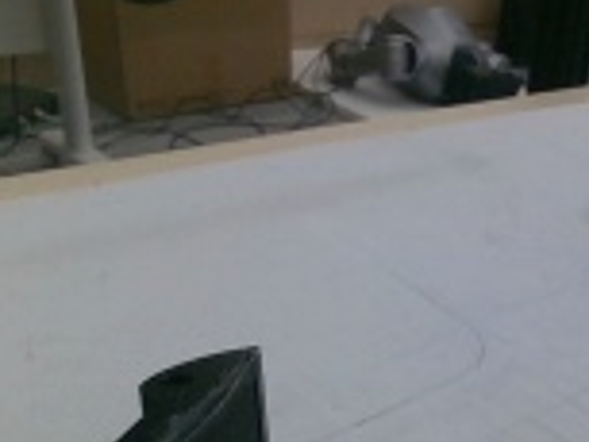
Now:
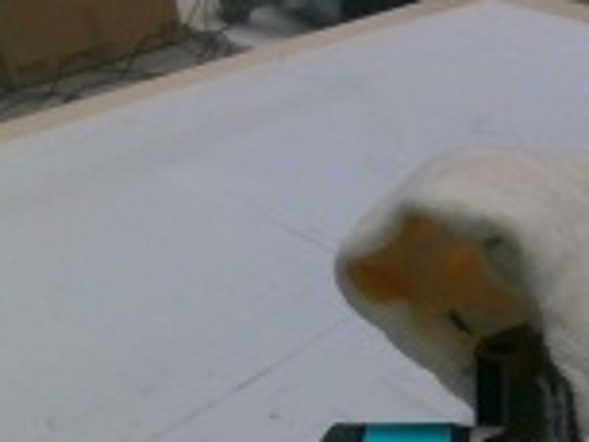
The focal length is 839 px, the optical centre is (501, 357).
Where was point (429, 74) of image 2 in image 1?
[546, 162]
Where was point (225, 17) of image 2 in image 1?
[333, 80]
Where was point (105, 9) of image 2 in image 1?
[226, 60]
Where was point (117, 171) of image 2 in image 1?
[259, 211]
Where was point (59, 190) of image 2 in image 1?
[207, 222]
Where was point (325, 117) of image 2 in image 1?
[448, 188]
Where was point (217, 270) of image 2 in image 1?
[345, 314]
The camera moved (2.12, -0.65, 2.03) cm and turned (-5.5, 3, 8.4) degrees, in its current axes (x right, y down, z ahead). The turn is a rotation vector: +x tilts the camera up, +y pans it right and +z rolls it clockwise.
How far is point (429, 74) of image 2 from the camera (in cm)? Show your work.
In image 1: (546, 162)
Lens distortion: small
Corrected for the turn = (546, 162) rotated by (5.5, -3, -8.4) degrees = (467, 74)
Shift in x = 467 - 429 = 38 px
Pixels from centre = 467 - 501 = -34 px
Depth = (focal length × move right - pixels from centre × move ahead) / shift = (839 × 2.12 - (-34) × 2.03) / 38 = (1778.68 - (-69.02)) / 38 = 1847.7 / 38 = 48.6 cm
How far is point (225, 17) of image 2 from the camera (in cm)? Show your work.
In image 1: (333, 80)
Lens distortion: small
Corrected for the turn = (333, 80) rotated by (5.5, -3, -8.4) degrees = (233, 16)
Shift in x = 233 - 225 = 8 px, too small to triangulate
Estimated depth ≈ 250.0 cm
